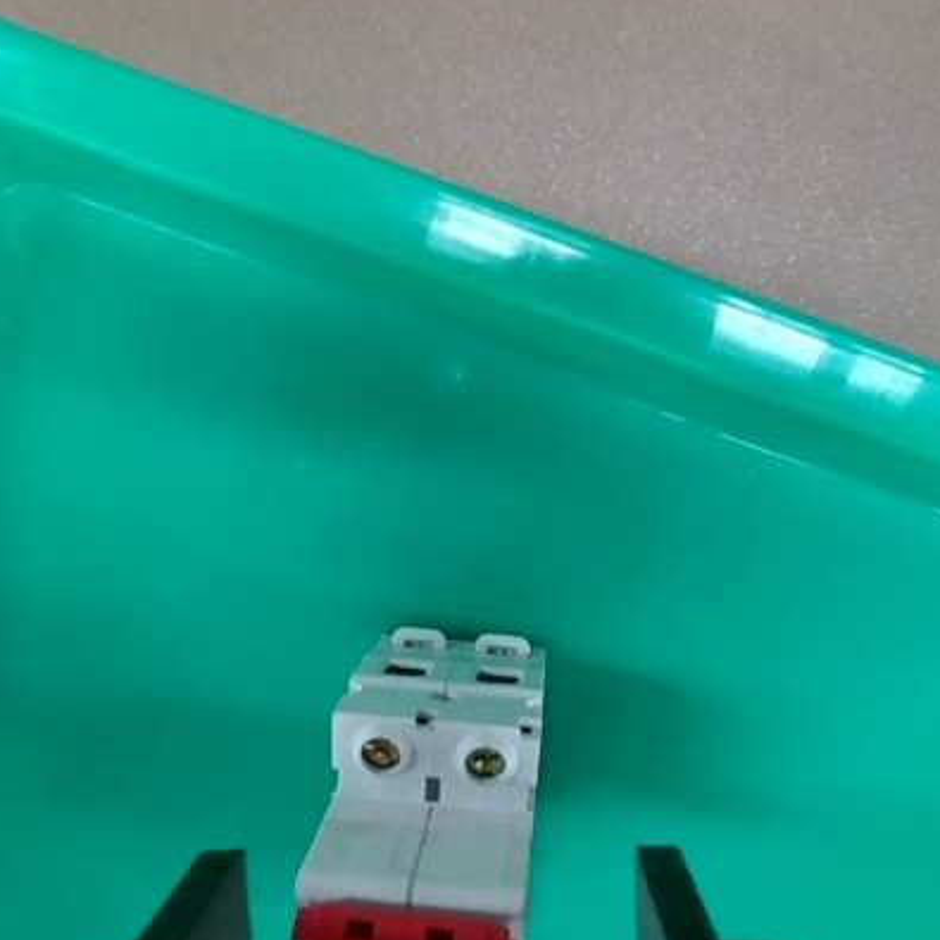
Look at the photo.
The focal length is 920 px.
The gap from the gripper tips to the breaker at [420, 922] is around 1.3 inches.
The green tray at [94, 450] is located 4.4 inches from the end effector's fingertips.
